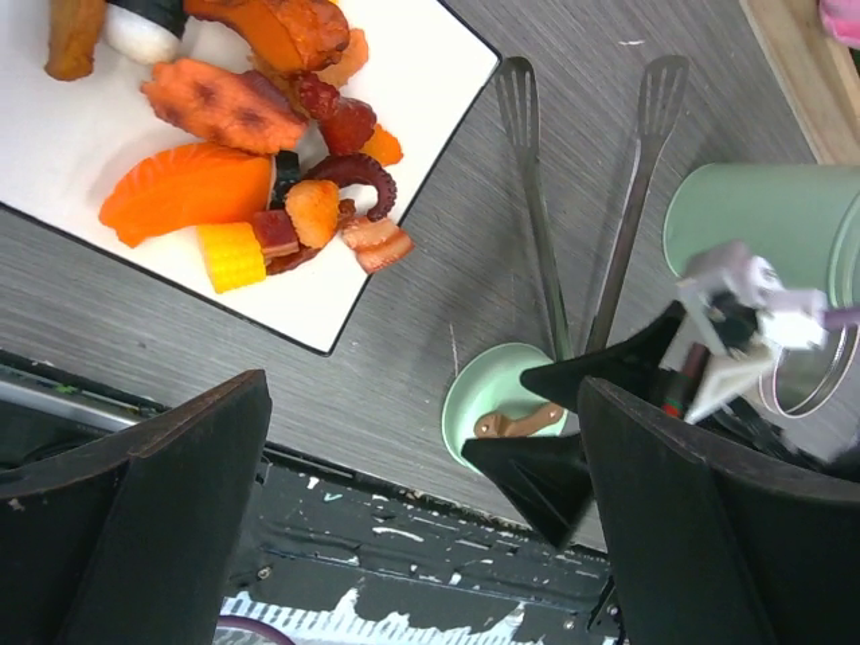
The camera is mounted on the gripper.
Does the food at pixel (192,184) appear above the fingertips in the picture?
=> yes
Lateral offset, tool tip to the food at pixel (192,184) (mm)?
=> left 113 millimeters
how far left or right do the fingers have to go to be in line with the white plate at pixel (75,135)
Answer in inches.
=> left 6.6 inches
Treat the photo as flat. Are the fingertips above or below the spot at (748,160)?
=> below
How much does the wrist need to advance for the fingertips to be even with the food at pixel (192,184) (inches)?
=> 5.1 inches
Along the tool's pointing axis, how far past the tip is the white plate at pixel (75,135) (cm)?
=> 14.5 centimeters
